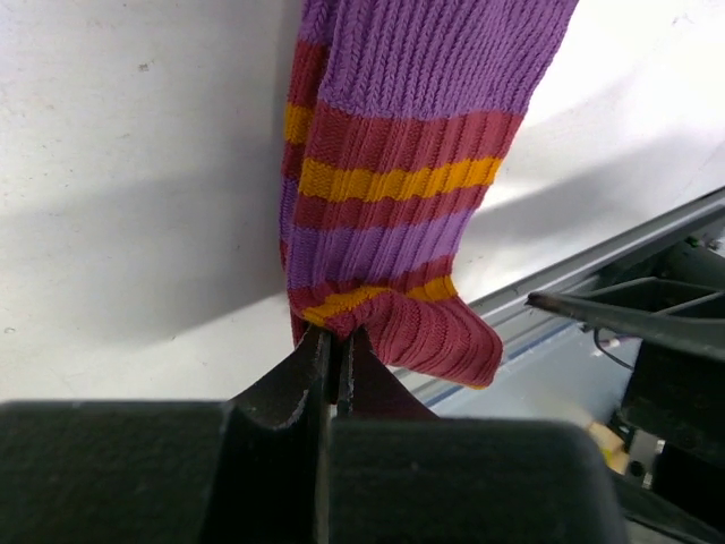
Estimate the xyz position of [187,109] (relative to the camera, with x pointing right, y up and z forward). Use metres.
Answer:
(-0.042, 0.040, 0.107)

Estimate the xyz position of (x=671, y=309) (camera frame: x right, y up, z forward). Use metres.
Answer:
(0.107, -0.012, 0.151)

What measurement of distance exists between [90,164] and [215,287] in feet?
0.174

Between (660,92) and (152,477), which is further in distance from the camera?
(660,92)

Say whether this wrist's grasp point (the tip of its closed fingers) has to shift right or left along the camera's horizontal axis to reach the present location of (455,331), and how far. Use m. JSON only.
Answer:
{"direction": "right", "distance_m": 0.041}

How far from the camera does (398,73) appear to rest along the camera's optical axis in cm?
10.4

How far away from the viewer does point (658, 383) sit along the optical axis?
0.580ft

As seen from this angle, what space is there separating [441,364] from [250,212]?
0.087 metres

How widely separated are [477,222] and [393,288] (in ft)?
0.221

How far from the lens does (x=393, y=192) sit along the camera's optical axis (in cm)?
13.0

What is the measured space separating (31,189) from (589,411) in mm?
731

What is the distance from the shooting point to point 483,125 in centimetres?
13.4

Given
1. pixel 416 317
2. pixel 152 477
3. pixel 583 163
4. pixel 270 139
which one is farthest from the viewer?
pixel 583 163

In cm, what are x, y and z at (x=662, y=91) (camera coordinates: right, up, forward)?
(15.7, 9.5, 22.8)

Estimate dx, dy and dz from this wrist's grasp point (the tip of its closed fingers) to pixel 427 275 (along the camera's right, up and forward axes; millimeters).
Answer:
(32, 17, 21)

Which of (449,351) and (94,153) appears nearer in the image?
(94,153)

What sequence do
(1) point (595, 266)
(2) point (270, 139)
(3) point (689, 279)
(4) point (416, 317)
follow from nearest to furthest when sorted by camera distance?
(2) point (270, 139), (4) point (416, 317), (1) point (595, 266), (3) point (689, 279)

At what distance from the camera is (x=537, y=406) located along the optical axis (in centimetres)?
45.9

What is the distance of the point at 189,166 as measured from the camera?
4.54 inches

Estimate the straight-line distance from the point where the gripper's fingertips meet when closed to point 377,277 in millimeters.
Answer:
21

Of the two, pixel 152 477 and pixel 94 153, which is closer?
pixel 152 477

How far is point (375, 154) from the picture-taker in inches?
4.58

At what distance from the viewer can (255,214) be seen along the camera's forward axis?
135 millimetres

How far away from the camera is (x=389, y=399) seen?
0.266ft

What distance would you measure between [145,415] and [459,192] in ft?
0.432

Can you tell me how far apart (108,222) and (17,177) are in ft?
0.069

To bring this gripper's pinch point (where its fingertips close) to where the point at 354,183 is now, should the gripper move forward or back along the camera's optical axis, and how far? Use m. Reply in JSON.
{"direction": "back", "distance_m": 0.029}
